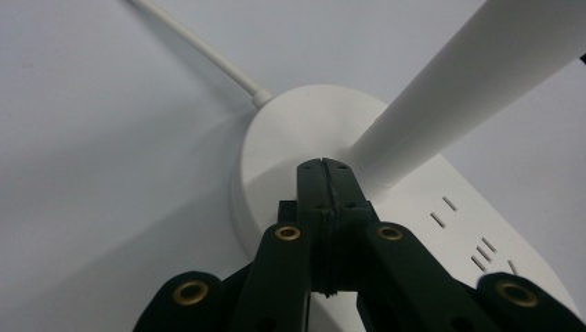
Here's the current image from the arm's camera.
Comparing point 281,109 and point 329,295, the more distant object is point 281,109.
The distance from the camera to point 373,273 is 2.6 in.
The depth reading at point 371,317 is 2.7 in.
